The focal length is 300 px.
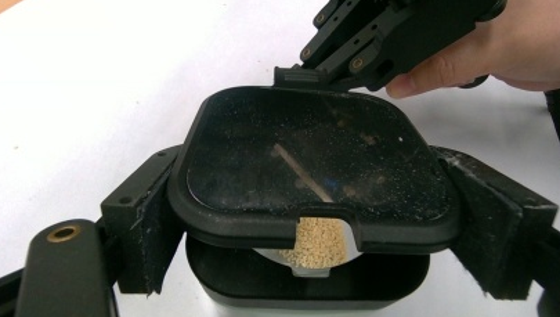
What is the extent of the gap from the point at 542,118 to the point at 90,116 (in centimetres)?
36.4

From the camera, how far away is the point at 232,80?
0.250 meters

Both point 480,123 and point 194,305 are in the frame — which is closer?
point 194,305

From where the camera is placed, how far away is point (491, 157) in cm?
22.8

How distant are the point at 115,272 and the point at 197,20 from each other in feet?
0.928

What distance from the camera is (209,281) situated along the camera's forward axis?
0.081 m

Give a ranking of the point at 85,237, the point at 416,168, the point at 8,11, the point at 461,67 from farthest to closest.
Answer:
the point at 8,11
the point at 461,67
the point at 416,168
the point at 85,237

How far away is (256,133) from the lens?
0.090 metres

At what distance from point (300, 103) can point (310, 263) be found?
0.053 meters

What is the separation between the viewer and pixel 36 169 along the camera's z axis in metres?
0.187

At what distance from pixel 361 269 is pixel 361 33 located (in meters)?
0.109

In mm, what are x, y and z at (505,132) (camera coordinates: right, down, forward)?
(183, -21, 244)

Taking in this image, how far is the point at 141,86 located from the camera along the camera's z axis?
237mm

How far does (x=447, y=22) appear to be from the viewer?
0.127 metres

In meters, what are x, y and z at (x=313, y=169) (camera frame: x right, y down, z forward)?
(0.009, 0.003, 0.081)

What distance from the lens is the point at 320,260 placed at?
0.256 ft

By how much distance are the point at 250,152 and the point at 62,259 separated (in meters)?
0.048

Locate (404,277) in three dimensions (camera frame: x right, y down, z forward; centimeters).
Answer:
(3.6, 3.4, 8.6)

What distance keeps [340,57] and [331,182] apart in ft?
0.302

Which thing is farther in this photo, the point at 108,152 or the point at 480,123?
the point at 480,123

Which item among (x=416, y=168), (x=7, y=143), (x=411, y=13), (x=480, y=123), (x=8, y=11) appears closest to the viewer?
(x=416, y=168)

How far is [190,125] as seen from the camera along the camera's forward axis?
219 mm

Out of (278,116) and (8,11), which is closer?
(278,116)
